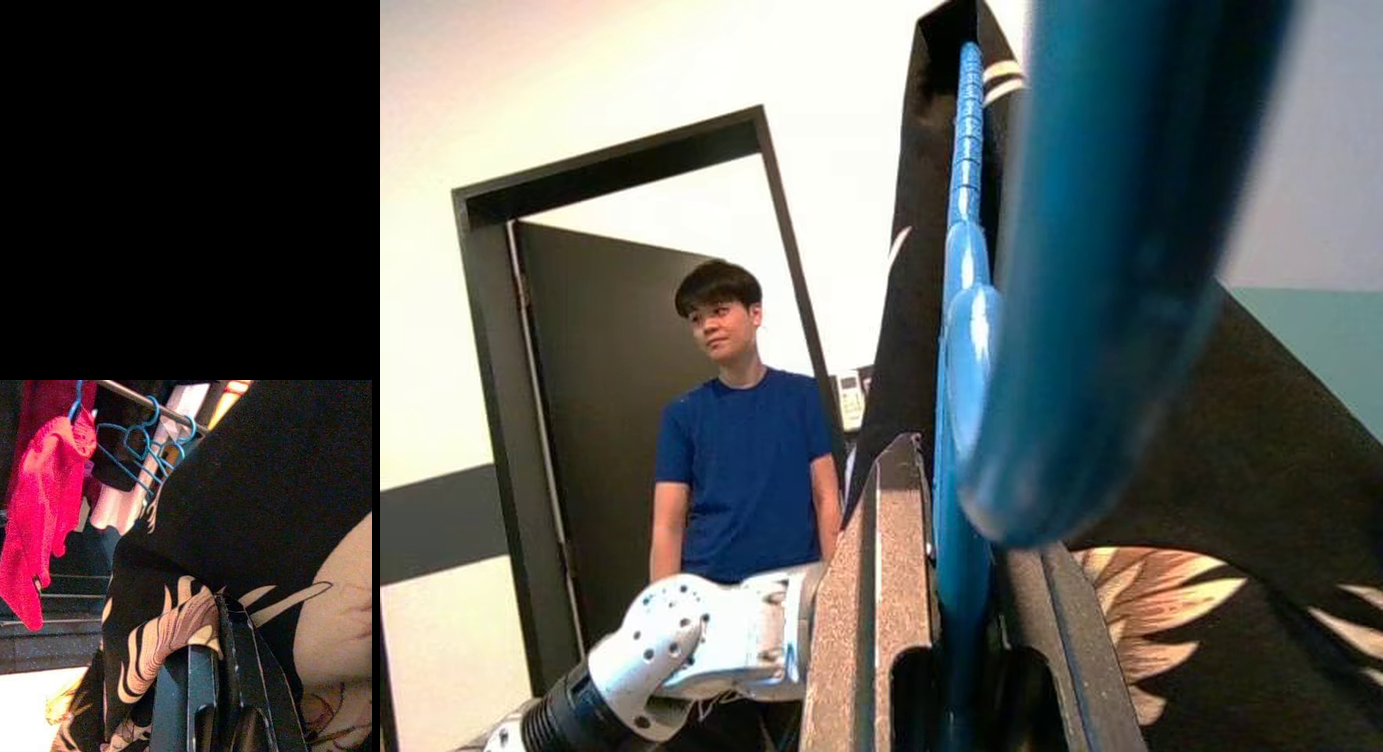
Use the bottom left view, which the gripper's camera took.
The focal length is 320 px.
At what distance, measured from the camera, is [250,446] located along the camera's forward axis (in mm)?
95

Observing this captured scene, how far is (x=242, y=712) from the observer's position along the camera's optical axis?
0.204 ft

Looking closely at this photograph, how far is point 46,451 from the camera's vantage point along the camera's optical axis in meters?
0.491

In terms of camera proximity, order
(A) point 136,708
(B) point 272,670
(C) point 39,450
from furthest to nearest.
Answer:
(C) point 39,450, (A) point 136,708, (B) point 272,670

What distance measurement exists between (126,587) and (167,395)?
2.260 feet

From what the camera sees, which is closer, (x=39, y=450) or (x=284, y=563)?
(x=284, y=563)

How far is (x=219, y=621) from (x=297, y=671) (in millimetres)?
31

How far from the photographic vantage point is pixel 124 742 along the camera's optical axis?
0.102 m

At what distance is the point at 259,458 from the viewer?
0.313 feet

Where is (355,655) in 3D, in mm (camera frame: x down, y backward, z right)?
(23, -81, 44)

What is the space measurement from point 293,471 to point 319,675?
5.9 cm

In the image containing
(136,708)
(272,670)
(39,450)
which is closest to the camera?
(272,670)

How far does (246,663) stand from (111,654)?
0.194ft

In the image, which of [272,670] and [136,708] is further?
[136,708]

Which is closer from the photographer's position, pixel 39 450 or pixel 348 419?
pixel 348 419

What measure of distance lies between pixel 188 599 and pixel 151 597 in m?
0.020

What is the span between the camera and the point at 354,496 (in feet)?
0.277

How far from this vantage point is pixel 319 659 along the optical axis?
0.284 ft

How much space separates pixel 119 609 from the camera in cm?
12.1

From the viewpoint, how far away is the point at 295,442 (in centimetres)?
8.7

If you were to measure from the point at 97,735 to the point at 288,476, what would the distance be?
0.391 ft

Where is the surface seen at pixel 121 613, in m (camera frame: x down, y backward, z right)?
(0.018, -0.120, -0.024)

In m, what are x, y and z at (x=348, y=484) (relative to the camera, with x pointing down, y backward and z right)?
(-0.022, -0.084, 0.044)
